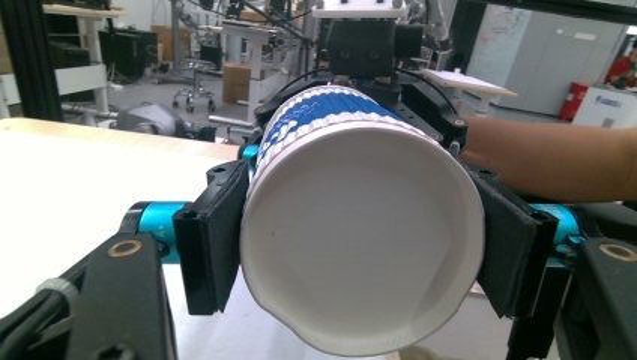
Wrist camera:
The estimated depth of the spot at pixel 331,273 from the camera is 8.5 centimeters.
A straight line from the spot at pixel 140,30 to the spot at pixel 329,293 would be 505.7 centimeters long.
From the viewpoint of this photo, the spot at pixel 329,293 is 8.6 centimeters away.
